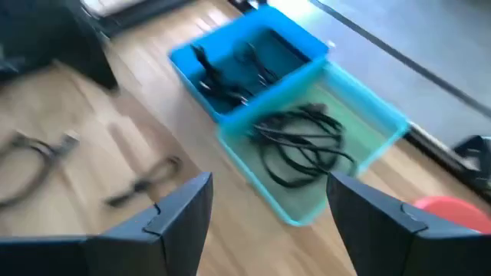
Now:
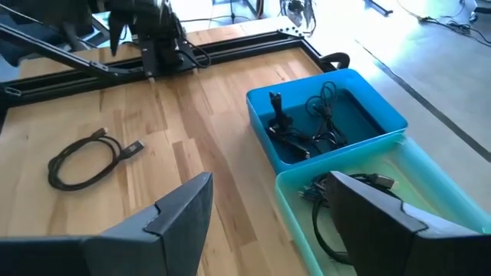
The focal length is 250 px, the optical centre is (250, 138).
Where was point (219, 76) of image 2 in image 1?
[139, 44]
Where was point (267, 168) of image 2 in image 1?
[210, 125]
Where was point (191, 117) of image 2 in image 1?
[118, 95]
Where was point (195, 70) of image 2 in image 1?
[108, 43]
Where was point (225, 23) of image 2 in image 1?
out of view
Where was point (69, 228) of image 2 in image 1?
hidden
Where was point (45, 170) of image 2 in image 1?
out of view
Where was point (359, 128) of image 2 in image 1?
[287, 63]
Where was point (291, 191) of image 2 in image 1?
[236, 140]
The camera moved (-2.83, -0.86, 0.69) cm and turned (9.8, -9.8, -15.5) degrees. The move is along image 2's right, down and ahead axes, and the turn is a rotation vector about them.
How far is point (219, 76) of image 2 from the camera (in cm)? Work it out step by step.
Match in image 1: (139, 44)
Lens distortion: small
Corrected for the turn = (139, 44) rotated by (-9.8, 9.8, 15.5) degrees = (211, 75)
Disparity in x = 211 − 219 = -8 px, too small to triangulate
Depth by eye ≈ 63.2 cm
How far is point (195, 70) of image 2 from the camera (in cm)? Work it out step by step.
Match in image 1: (108, 43)
Lens distortion: small
Corrected for the turn = (108, 43) rotated by (-9.8, 9.8, 15.5) degrees = (186, 69)
Disparity in x = 186 − 195 = -9 px, too small to triangulate
Depth by eye ≈ 64.2 cm
